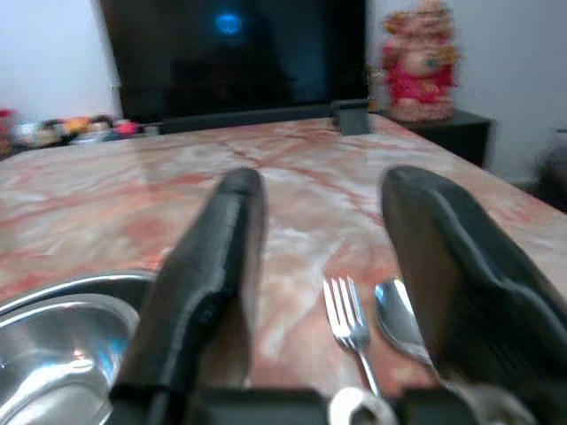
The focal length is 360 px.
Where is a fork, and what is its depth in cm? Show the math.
Position in the image: (349, 315)
Edges: (337, 341), (369, 332)
Apparent size = √((369 - 337)² + (341 - 332)²) = 33 px
True size ≈ 2.1 cm
Distance from the camera = focal length · true size / apparent size = 360 · 2.1 / 33 = 22.9 cm
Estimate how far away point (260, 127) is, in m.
0.86
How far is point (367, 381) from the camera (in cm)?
19.3
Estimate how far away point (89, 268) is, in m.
0.32
